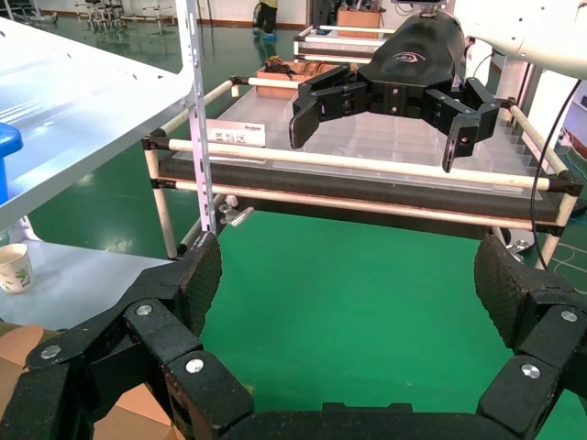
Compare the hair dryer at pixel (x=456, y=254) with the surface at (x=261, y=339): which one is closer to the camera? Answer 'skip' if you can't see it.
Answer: skip
Locate a pipe rack with one point. Answer 'skip' if you can't see it.
Answer: (x=359, y=175)
How far off is the surface at (x=84, y=368) from whoever took this picture?
Answer: Looks like 99 mm.
